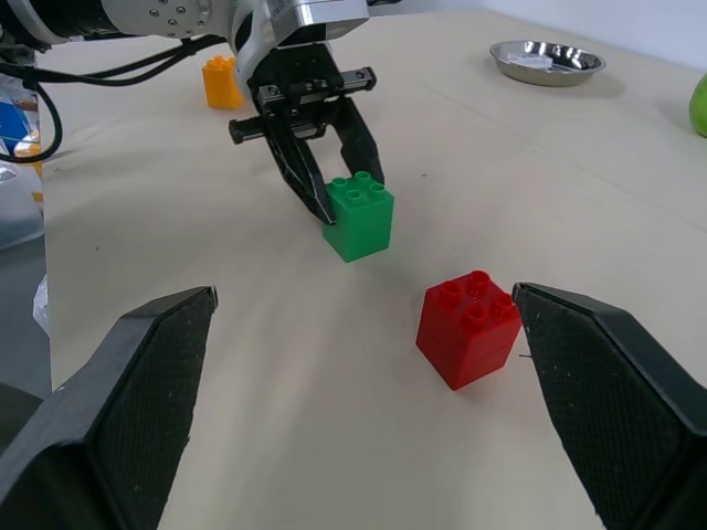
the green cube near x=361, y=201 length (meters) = 0.052
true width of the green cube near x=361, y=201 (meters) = 0.032
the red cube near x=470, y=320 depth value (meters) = 0.175
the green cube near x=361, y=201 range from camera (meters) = 0.242
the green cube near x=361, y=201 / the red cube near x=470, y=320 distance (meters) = 0.098
